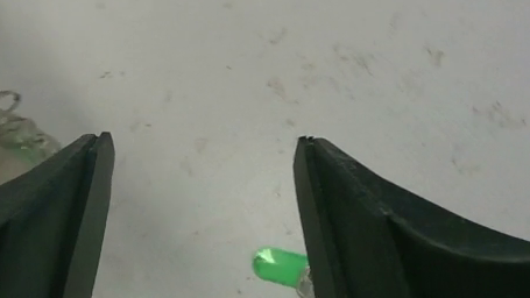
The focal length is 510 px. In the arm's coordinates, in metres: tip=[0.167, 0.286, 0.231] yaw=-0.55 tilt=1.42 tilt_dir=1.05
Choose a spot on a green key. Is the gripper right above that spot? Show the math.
Green key: at (276, 263)
Spot straight below the gripper: (259, 285)
Offset right in the picture ≈ 0.013 m
Offset up in the picture ≈ 0.014 m
Picture right, in the arm's axes = (cos(yaw), sin(yaw)) = (cos(-0.55), sin(-0.55)) = (0.853, -0.523)
Picture up, in the arm's axes = (-sin(yaw), cos(yaw)) = (0.523, 0.853)
Move = offset right × picture right + offset up × picture up = 0.013 × (0.853, -0.523) + 0.014 × (0.523, 0.853) = (0.018, 0.005) m
Goal = tip + move = (0.167, 0.286) + (0.018, 0.005) = (0.185, 0.291) m
Length of the move = √(0.018² + 0.005²) = 0.019 m
Lined up (within 0.02 m)? 0.019 < 0.02, so yes
